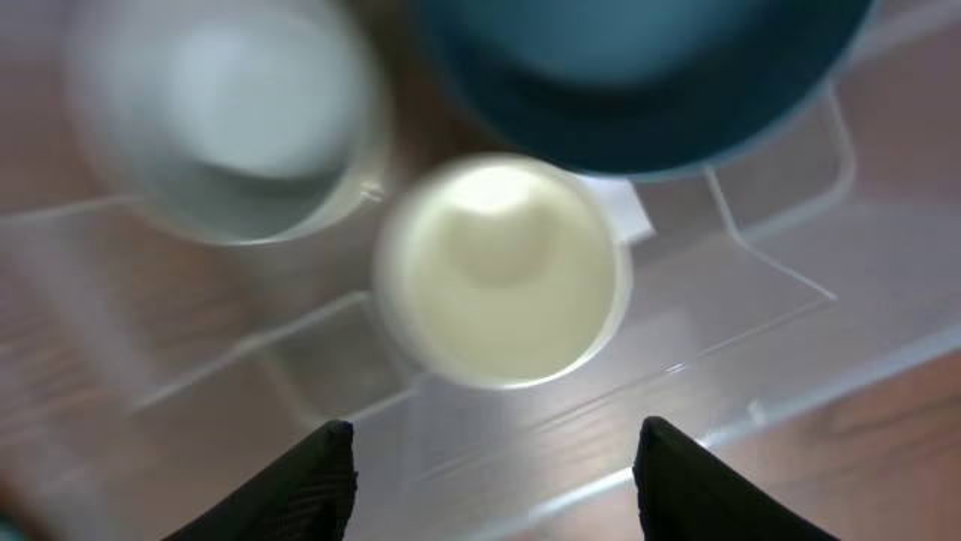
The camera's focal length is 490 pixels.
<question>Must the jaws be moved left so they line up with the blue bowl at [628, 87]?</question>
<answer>No.</answer>
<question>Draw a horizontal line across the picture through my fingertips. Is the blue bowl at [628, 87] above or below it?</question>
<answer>Above.</answer>
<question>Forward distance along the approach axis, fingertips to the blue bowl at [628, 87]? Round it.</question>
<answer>0.18 meters.</answer>
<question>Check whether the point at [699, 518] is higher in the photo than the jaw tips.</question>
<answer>No.</answer>
